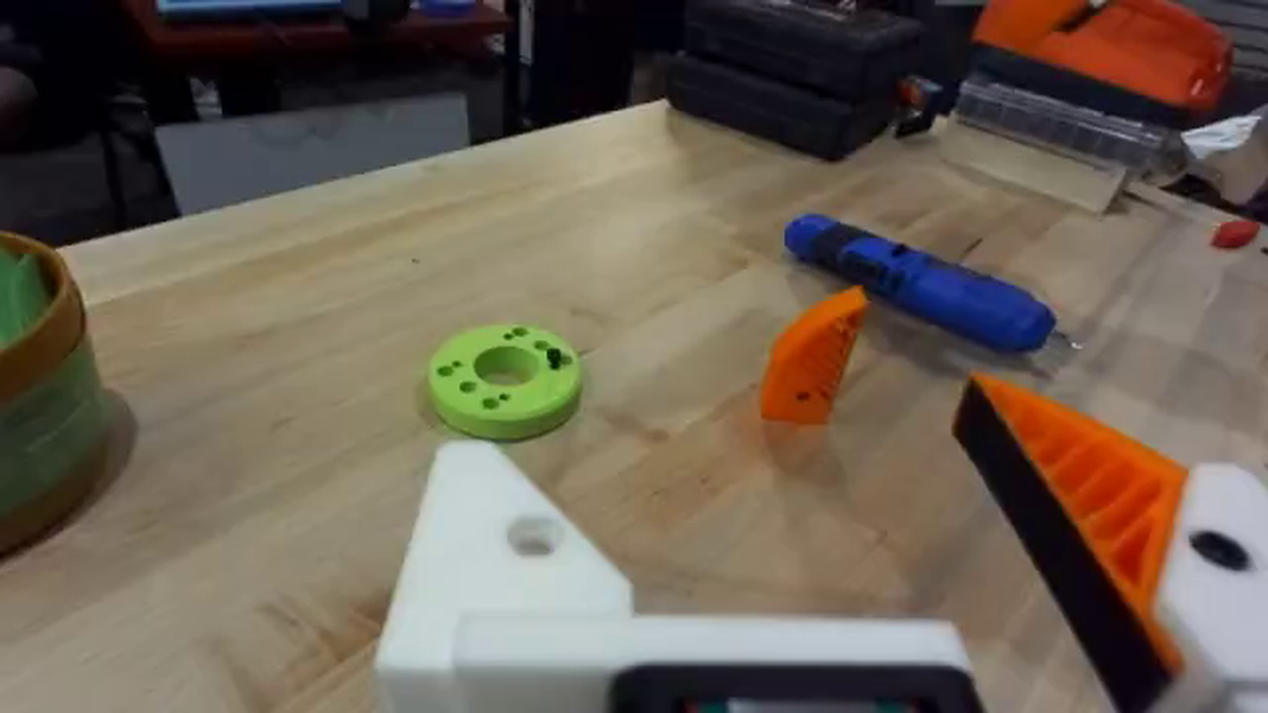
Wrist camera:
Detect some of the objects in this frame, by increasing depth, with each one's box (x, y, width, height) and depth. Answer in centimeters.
green tape roll: [0, 339, 107, 182]; 30.2 cm
orange plastic wedge: [761, 287, 107, 137]; 41.6 cm
green round disc: [424, 325, 158, 115]; 43.2 cm
blue electric screwdriver: [785, 214, 271, 139]; 50.0 cm
red plastic part: [1211, 220, 49, 30]; 71.1 cm
black tool case: [684, 0, 239, 101]; 74.0 cm
black tool case: [668, 55, 228, 105]; 78.2 cm

